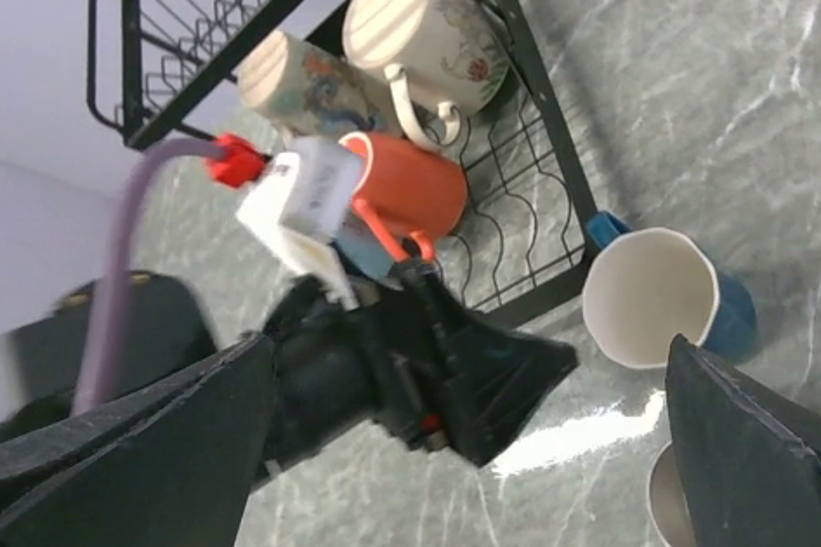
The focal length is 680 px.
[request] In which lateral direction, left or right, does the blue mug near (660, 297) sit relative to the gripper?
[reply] right
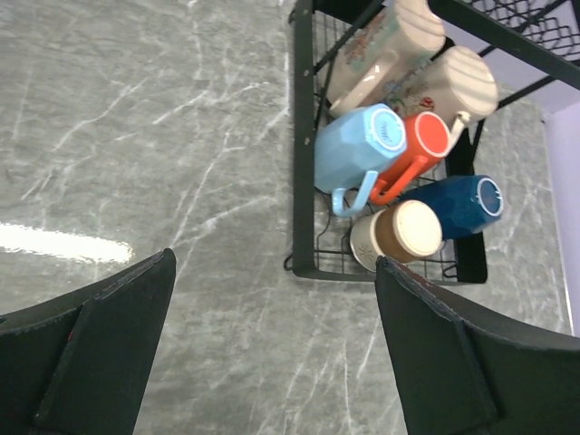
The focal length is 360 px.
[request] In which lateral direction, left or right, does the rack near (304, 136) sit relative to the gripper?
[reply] right
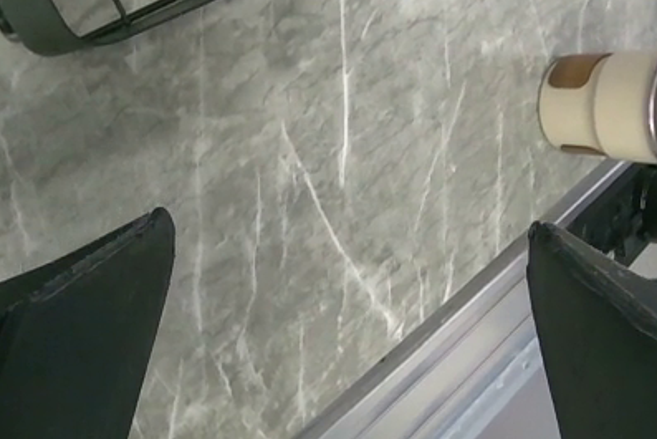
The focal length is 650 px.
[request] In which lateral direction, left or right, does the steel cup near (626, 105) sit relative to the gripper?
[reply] right
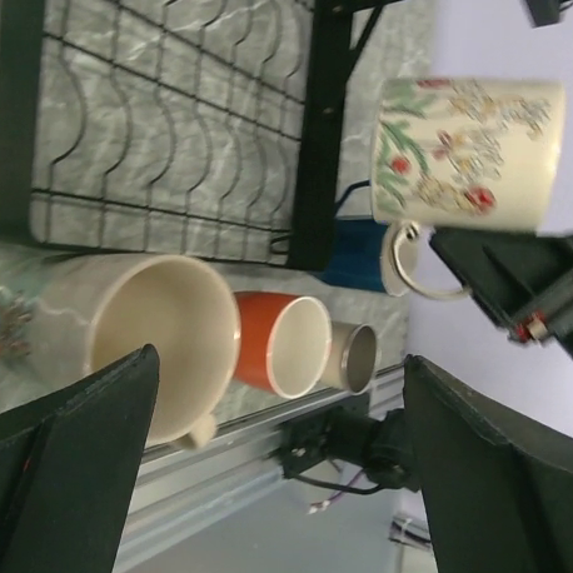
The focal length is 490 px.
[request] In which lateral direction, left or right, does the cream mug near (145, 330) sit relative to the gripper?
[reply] left
